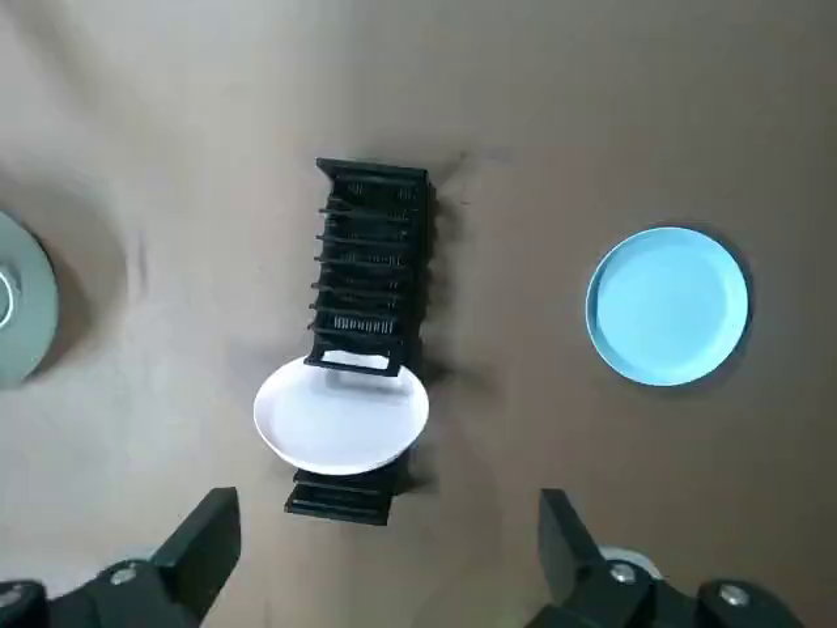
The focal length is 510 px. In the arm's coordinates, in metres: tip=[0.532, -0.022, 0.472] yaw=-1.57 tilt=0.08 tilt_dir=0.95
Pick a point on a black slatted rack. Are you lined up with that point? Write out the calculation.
Black slatted rack: at (370, 287)
Going straight down, the gripper lands at: (439, 333)
Error right in the image: about -0.078 m
Error up in the image: about 0.058 m
Image right, in the arm's axes = (cos(yaw), sin(yaw)) = (cos(-1.57), sin(-1.57)) = (0.001, -1.000)
Image up, in the arm's axes = (-sin(yaw), cos(yaw)) = (1.000, 0.001)
Move = error right * image right + error up * image up = -0.078 * (0.001, -1.000) + 0.058 * (1.000, 0.001) = (0.058, 0.078) m
Target = tip + move = (0.532, -0.022) + (0.058, 0.078) = (0.590, 0.056) m
Distance to move = sqrt(0.058^2 + 0.078^2) = 0.097 m
Lined up (within 0.02 m)? 0.097 >= 0.02, so no
